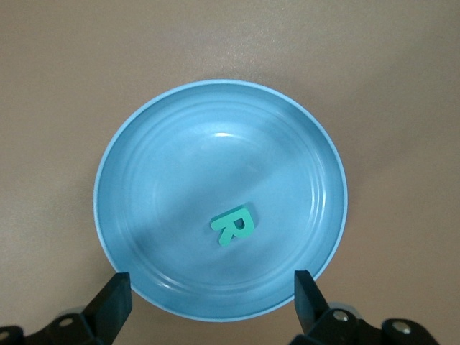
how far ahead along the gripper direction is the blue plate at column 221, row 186 7.6 centimeters or so.
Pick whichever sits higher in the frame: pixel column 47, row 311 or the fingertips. The fingertips are higher in the frame.
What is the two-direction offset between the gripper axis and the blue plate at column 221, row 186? Move 0.3 centimeters right and 4.0 centimeters up.
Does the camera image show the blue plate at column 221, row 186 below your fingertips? No.
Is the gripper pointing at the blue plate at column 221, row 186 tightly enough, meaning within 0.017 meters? no
